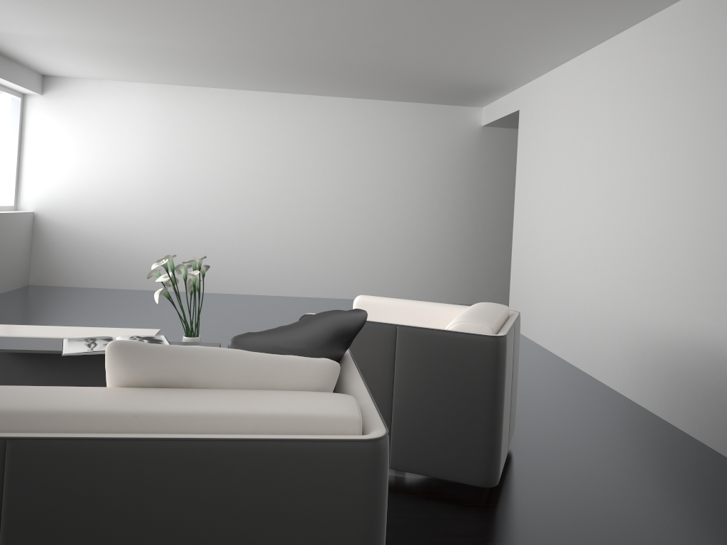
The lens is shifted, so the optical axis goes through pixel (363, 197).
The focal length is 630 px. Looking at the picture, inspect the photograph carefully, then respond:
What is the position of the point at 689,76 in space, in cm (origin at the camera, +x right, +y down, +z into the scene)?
(189, -70, 362)

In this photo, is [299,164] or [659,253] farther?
[299,164]

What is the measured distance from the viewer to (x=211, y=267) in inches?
300

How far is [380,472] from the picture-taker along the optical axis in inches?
52.1

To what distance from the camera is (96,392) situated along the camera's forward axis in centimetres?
138

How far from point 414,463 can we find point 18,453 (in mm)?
1751

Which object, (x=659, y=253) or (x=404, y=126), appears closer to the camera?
(x=659, y=253)

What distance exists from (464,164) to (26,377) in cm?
563

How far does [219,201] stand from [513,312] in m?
5.15

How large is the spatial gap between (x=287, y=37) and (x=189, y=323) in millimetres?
2700

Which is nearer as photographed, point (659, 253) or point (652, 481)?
point (652, 481)

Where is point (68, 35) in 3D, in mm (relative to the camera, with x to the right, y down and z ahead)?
(-2584, -1417, 5476)

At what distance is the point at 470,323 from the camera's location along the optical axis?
261cm

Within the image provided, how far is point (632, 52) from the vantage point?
4296mm

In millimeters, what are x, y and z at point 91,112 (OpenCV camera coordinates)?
(-3266, -1021, 7498)

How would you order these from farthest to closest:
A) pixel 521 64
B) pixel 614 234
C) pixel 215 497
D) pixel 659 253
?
pixel 521 64, pixel 614 234, pixel 659 253, pixel 215 497

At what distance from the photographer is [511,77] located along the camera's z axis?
20.1 feet

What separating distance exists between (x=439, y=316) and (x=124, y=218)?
5.36 meters

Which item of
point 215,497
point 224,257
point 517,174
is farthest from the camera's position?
point 224,257

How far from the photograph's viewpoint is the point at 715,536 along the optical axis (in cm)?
232

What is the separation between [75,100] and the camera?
24.6ft

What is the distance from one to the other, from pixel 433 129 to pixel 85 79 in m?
4.27

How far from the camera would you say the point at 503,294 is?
794cm
